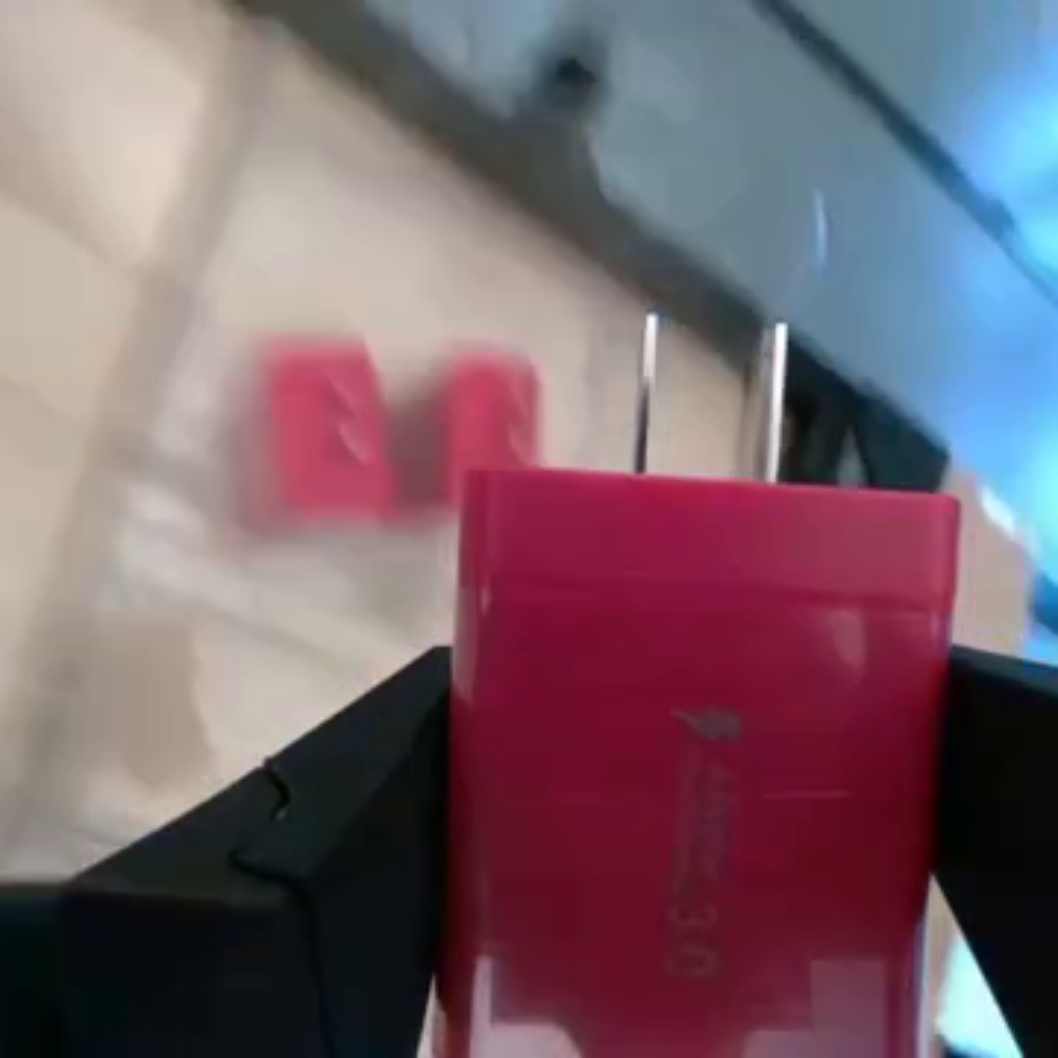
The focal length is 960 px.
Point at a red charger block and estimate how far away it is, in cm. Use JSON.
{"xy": [706, 618], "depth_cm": 8.3}
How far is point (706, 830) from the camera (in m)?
0.08
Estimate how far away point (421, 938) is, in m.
0.08
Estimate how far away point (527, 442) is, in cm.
34.0
